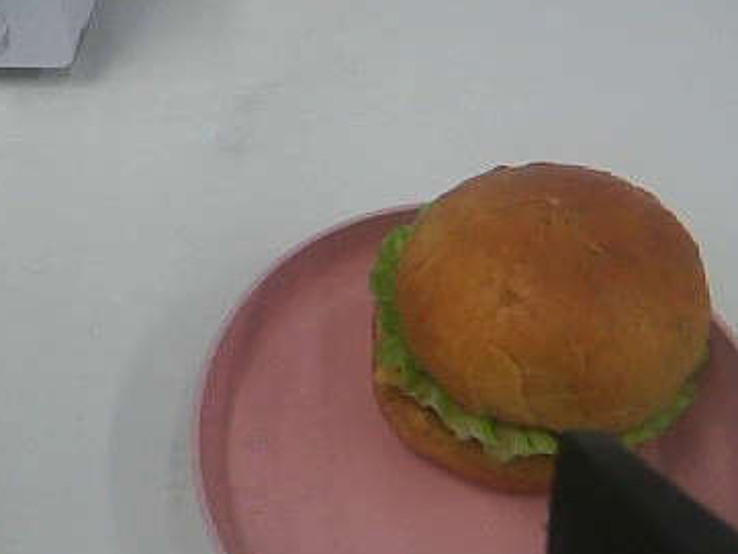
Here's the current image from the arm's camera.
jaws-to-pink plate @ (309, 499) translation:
right by 2.0 cm, down by 15.3 cm and forward by 21.4 cm
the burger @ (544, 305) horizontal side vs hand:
right
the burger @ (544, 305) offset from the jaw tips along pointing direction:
17.5 cm
